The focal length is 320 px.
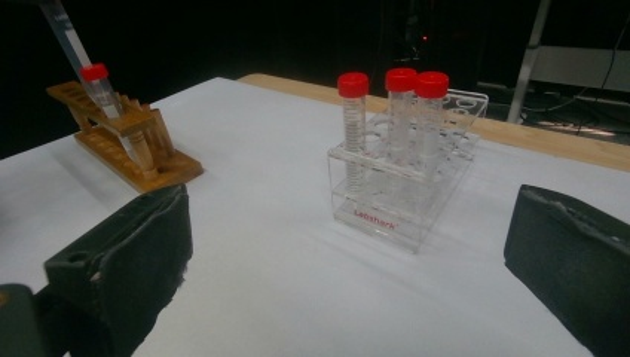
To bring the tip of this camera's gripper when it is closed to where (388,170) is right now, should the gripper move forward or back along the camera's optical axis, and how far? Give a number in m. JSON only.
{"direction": "forward", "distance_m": 0.113}

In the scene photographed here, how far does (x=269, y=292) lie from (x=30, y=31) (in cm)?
101.9

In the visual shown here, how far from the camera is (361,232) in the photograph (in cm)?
27.8

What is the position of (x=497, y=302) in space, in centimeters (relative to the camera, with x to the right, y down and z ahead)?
(12.1, 8.3, 21.3)

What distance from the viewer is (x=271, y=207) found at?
12.46 inches

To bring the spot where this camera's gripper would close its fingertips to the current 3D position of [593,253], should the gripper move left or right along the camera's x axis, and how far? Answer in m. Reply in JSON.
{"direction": "right", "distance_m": 0.047}

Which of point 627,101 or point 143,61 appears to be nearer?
point 143,61

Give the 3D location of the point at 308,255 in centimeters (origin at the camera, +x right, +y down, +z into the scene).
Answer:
(-0.5, 6.3, 26.3)

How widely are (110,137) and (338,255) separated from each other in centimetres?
38.6

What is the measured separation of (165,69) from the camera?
3.909ft

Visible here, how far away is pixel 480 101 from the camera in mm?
302

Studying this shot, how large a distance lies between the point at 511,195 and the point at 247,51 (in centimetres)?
146.6

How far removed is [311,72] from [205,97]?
1200mm

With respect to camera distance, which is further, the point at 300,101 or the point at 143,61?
the point at 143,61

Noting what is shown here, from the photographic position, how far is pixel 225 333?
215 mm

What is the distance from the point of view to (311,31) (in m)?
1.579

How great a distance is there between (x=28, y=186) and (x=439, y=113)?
0.472 meters

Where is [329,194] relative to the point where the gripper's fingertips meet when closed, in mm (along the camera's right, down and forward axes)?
(6, 10, 213)

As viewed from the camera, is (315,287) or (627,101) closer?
(315,287)

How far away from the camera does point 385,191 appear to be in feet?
0.806

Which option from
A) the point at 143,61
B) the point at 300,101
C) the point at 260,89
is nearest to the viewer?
the point at 300,101

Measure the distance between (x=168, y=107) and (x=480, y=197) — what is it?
0.507 m

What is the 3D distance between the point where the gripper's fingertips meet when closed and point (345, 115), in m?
0.132

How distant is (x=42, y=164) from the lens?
43.8 centimetres

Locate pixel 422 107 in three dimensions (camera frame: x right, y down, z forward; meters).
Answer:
(0.073, -0.047, 0.217)

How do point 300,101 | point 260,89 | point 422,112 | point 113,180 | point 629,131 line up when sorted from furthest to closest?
point 629,131 > point 260,89 > point 300,101 > point 113,180 > point 422,112

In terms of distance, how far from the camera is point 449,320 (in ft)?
0.680
